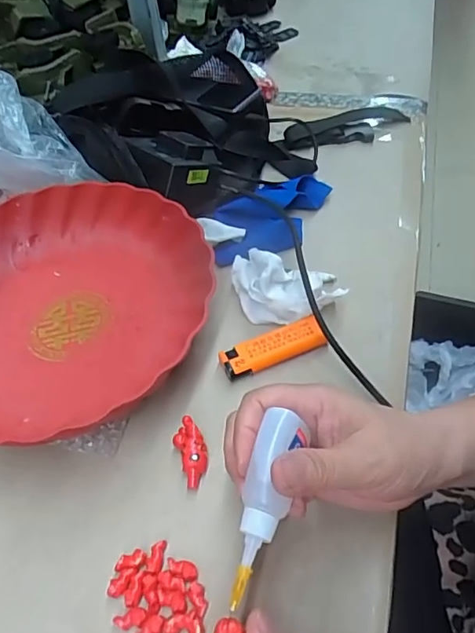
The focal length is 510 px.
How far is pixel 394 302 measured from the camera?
414 millimetres

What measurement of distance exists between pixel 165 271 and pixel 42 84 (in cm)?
32.1

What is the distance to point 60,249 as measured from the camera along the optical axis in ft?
1.50

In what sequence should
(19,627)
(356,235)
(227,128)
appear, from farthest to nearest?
(227,128) → (356,235) → (19,627)

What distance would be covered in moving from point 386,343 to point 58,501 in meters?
0.26

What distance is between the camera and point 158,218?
1.422 ft

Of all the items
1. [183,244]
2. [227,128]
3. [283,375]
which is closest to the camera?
[283,375]

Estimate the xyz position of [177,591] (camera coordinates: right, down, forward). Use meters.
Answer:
(-0.033, 0.150, 0.284)

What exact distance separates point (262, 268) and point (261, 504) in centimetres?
19.2

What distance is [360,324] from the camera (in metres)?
0.40

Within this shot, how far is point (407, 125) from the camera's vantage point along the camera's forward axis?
57.0 cm

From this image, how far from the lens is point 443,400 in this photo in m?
1.12

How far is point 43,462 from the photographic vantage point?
34.0cm

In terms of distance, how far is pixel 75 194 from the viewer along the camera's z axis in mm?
460

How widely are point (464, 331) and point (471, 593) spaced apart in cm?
84.7

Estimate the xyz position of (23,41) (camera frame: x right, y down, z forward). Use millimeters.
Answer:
(-287, -370, 646)

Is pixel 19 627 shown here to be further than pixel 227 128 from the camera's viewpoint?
No

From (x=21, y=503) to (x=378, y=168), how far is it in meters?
0.43

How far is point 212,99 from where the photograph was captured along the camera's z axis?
54.1cm

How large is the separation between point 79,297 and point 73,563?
0.20 m

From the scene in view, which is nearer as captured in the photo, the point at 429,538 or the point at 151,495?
the point at 151,495

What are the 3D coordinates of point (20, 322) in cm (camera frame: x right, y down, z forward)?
(-18.1, 0.5, 41.5)
